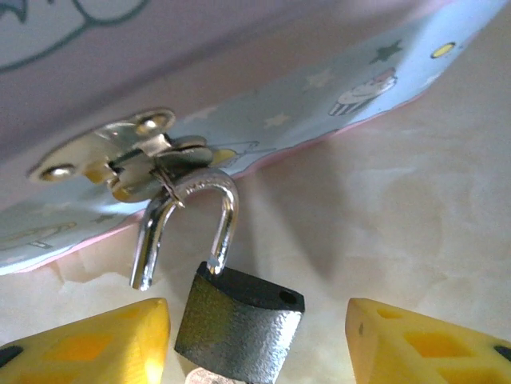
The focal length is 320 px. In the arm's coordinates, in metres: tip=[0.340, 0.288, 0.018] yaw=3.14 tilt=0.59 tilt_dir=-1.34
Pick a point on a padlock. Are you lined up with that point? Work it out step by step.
Padlock: pixel (240, 324)
Where the gripper would land: (257, 314)
Gap right in the image ~ -0.004 m
Gap up in the image ~ -0.001 m
Image right, in the arm's axes = (cos(yaw), sin(yaw)) = (cos(3.14), sin(3.14)) = (-1.000, 0.002)
Image up, in the arm's axes = (-sin(yaw), cos(yaw)) = (-0.002, -1.000)
Move = gap right * image right + gap up * image up = -0.004 * (-1.000, 0.002) + (-0.001) * (-0.002, -1.000) = (0.004, 0.001) m
New position = tip + move = (0.340, 0.288) + (0.004, 0.001) = (0.344, 0.289) m
Length of the move = sqrt(0.004**2 + 0.001**2) = 0.004 m
Lined up (within 0.02 m)? 0.004 < 0.02, so yes
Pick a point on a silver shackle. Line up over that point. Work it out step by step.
Silver shackle: pixel (229, 210)
Where the gripper would land: (257, 314)
Gap right in the image ~ -0.008 m
Gap up in the image ~ 0.031 m
Image right, in the arm's axes = (cos(yaw), sin(yaw)) = (cos(3.14), sin(3.14)) = (-1.000, 0.002)
Image up, in the arm's axes = (-sin(yaw), cos(yaw)) = (-0.002, -1.000)
Move = gap right * image right + gap up * image up = -0.008 * (-1.000, 0.002) + 0.031 * (-0.002, -1.000) = (0.008, -0.031) m
New position = tip + move = (0.340, 0.288) + (0.008, -0.031) = (0.348, 0.257) m
Length of the move = sqrt(0.008**2 + (-0.031)**2) = 0.032 m
Already lined up (within 0.02 m)? 0.032 >= 0.02, so no
